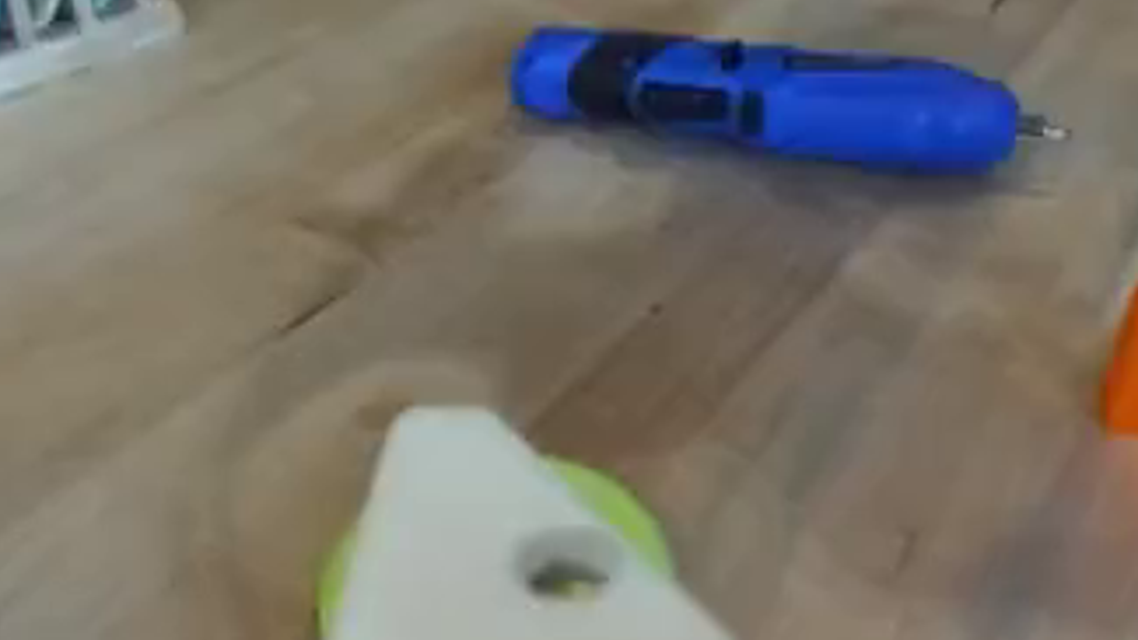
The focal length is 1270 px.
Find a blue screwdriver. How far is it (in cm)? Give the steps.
Location: (768, 99)
Endpoints: (511, 75), (1058, 129)
Apparent span = sqrt((1058 - 511)**2 + (129 - 75)**2) = 550 px
True span ~ 23.4 cm
Distance = focal length * true span / apparent span = 1270 * 23.4 / 550 = 54.0 cm
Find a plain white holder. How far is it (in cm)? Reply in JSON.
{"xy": [22, 68], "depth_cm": 52.1}
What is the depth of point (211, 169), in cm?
48.9
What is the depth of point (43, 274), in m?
0.432
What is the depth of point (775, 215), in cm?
49.5
